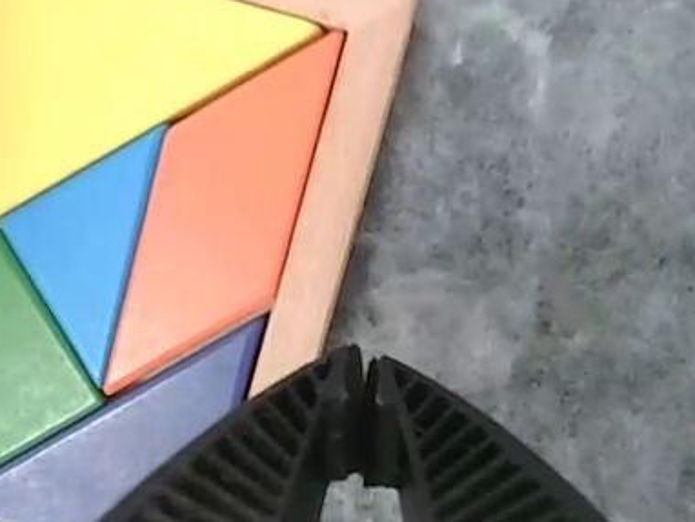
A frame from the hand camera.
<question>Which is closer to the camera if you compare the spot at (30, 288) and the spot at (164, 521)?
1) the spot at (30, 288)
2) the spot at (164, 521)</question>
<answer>2</answer>
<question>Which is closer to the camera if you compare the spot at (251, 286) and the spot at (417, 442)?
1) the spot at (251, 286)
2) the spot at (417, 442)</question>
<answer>2</answer>
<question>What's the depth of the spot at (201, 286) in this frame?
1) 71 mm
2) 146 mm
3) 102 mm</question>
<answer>2</answer>
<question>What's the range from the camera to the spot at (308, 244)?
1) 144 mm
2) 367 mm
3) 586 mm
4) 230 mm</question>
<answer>1</answer>
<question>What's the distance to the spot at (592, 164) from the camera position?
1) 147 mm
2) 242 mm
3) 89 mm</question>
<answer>1</answer>
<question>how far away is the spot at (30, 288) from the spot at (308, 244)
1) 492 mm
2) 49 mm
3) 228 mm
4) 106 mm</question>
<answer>2</answer>
